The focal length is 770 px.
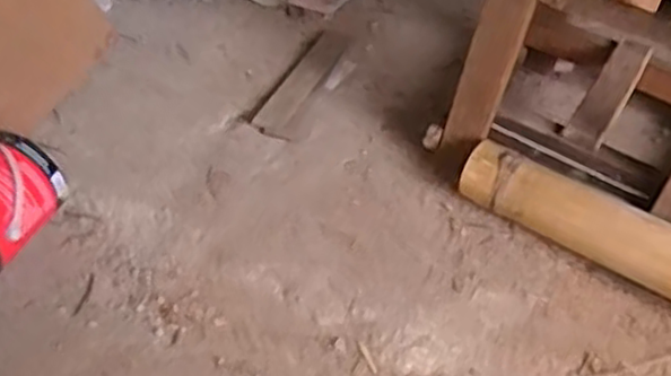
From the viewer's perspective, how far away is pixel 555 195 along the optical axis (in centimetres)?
112.3

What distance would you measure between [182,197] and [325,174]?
0.236 meters

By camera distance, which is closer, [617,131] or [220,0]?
[617,131]

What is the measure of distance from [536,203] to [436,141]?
0.197 meters

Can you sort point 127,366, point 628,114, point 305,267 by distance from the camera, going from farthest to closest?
1. point 628,114
2. point 305,267
3. point 127,366

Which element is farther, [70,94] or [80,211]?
[70,94]

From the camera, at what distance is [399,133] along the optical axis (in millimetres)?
1333

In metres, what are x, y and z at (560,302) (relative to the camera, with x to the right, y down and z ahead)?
(0.312, 0.158, 1.090)

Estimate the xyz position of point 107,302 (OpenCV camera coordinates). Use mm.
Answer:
(-326, 163, 1098)

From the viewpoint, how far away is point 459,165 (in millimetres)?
1219

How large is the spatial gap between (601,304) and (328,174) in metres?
0.457

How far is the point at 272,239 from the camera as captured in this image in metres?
1.159

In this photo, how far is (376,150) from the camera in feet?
4.284

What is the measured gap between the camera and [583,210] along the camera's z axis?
1103 mm

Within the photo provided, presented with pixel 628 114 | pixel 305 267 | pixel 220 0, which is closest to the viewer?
pixel 305 267

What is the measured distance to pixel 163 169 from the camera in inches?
48.87

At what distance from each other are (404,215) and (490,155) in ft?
0.521

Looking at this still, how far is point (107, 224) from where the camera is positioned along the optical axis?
118.0cm

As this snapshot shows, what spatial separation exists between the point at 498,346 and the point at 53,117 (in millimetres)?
808

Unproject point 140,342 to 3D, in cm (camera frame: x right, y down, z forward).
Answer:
(-26.4, 21.0, 104.3)

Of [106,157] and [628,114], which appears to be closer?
[106,157]

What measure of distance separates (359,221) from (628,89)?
1.545 ft

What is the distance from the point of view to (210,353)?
1.036 meters
